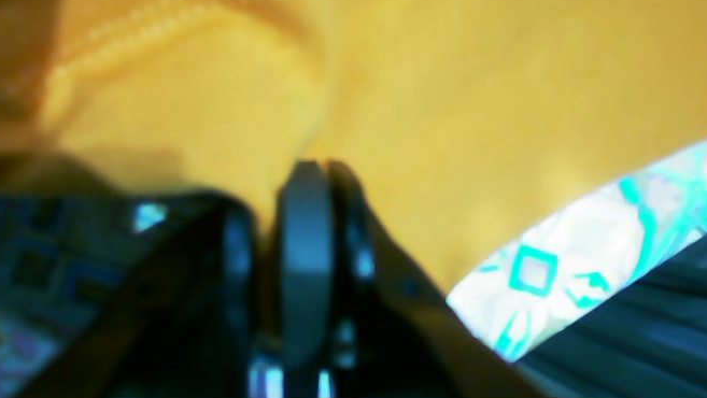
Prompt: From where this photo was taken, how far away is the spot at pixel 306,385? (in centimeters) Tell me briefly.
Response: The spot at pixel 306,385 is at a depth of 10.1cm.

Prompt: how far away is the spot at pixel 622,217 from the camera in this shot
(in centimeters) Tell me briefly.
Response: The distance between the lens and the spot at pixel 622,217 is 18.4cm.

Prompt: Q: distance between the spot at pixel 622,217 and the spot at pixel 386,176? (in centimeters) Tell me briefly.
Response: distance from the spot at pixel 622,217 to the spot at pixel 386,176 is roughly 9.1cm

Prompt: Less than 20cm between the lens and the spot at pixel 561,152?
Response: yes

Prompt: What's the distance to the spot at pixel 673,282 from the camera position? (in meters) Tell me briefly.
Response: In this image, the depth of the spot at pixel 673,282 is roughly 0.283m.

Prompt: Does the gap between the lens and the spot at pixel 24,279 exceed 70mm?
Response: yes

